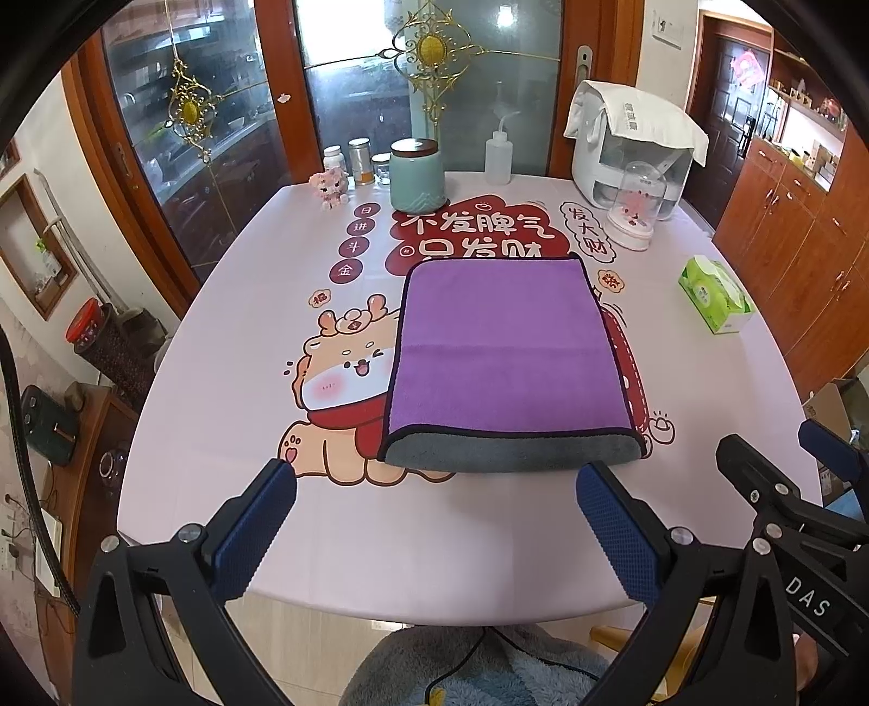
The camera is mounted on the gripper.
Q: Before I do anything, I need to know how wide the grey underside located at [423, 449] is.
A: 1.4 inches.
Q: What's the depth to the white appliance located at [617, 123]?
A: 17.0 inches.
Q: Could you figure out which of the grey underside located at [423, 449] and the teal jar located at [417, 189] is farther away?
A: The teal jar.
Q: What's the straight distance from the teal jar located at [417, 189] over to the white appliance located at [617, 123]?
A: 16.5 inches.
